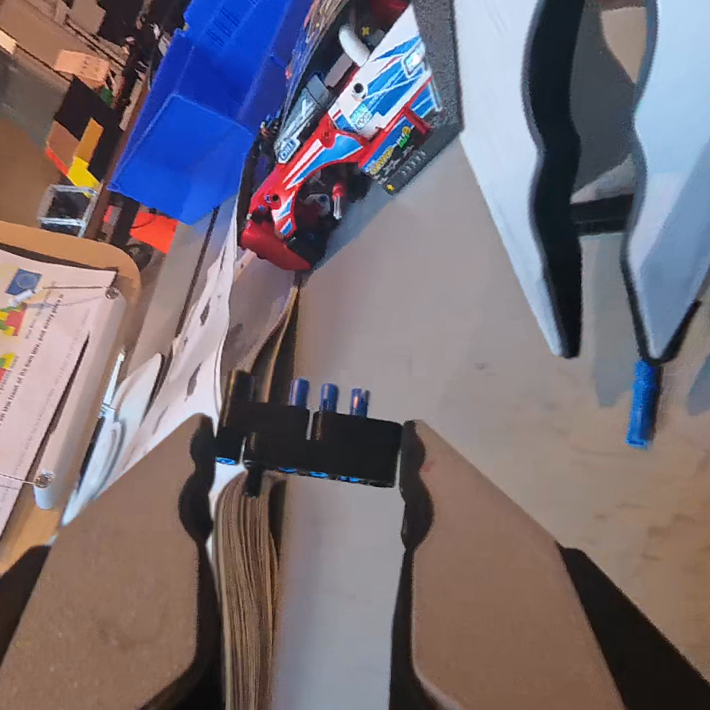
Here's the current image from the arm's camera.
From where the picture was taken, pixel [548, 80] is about 15.8 cm away.
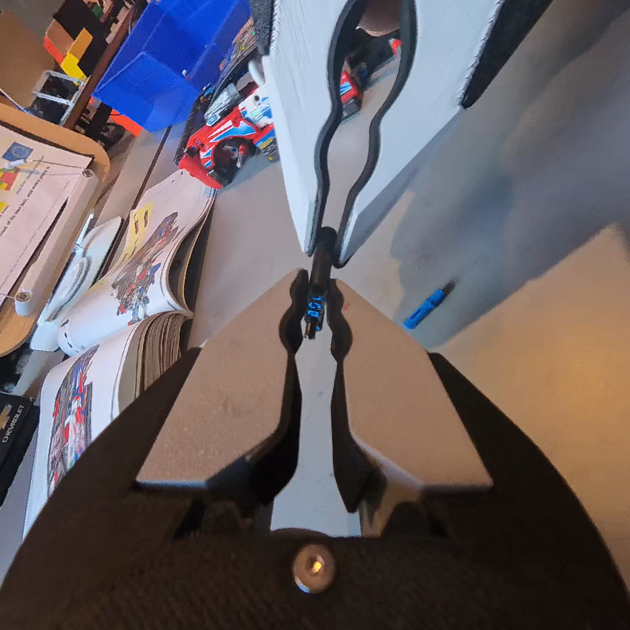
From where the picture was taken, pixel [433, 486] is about 6.4 cm away.
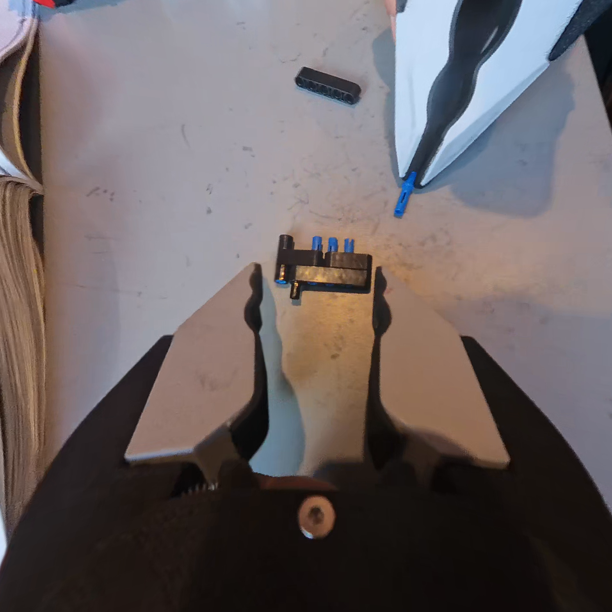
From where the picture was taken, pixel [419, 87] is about 12.9 cm away.
